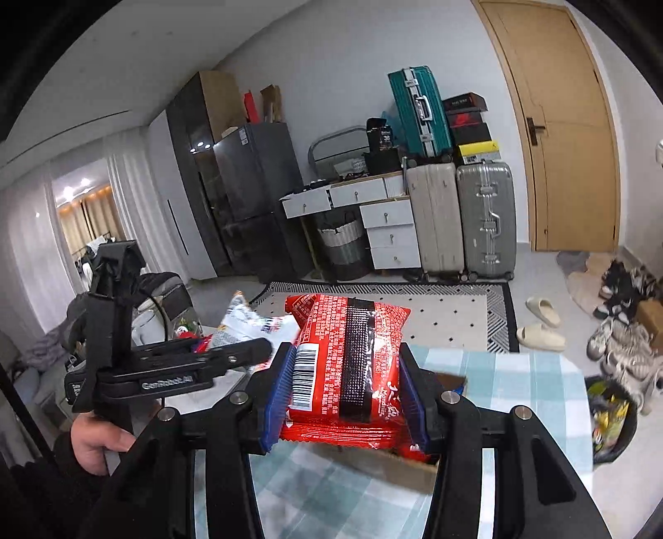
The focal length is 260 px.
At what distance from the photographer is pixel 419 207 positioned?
151.0cm

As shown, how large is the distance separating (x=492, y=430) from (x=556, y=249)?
233.8cm

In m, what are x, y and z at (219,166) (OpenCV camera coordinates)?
(-1.164, -1.141, 2.020)

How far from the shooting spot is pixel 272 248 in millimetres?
2218

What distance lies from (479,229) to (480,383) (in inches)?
49.61

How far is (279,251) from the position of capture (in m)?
2.186

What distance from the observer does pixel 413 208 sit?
5.020 feet

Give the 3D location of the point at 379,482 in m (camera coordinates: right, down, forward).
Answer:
(0.056, 0.294, 0.297)

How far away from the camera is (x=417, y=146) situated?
4.506 feet

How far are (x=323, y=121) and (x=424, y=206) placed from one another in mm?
1233

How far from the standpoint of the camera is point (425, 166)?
1369 millimetres

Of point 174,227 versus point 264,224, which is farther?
point 174,227

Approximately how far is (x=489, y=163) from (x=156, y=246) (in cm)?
375.0

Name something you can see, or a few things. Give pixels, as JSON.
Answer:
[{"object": "dark bin", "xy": [613, 419]}]

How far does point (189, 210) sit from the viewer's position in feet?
8.442

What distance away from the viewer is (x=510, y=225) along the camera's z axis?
1275 mm

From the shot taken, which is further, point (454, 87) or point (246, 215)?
point (246, 215)

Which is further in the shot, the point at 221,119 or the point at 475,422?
the point at 221,119
